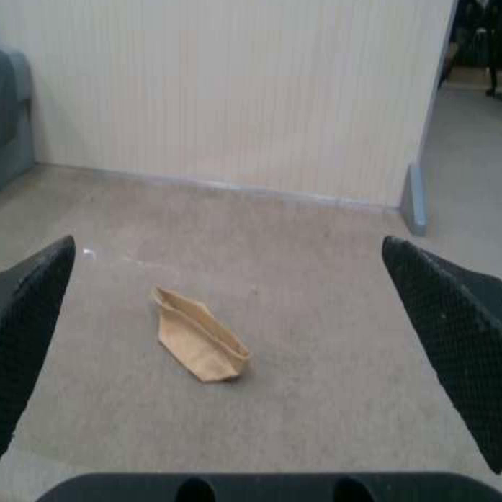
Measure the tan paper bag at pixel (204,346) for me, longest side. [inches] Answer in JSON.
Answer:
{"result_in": 8.1}
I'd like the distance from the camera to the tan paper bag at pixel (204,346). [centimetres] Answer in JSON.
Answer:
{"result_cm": 57.5}
